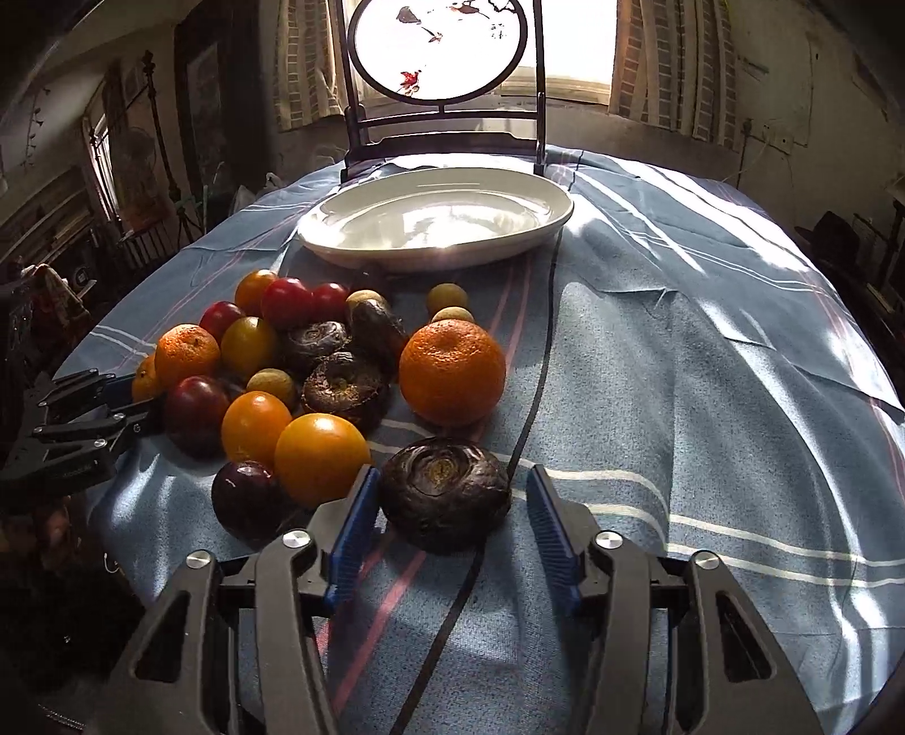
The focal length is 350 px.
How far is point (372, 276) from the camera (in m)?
0.213
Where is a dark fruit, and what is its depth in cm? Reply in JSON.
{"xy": [444, 492], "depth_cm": 10.8}
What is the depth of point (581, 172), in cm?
49.3
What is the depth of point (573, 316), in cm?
18.6
